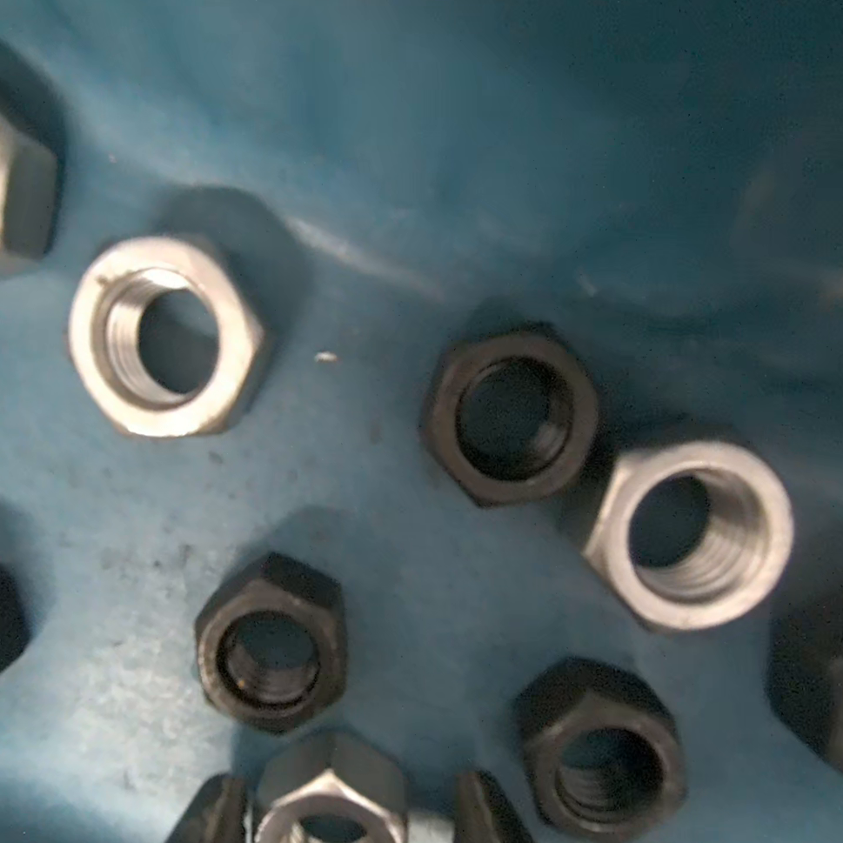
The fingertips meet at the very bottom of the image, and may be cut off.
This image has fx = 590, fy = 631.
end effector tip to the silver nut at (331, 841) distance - 0.8 cm
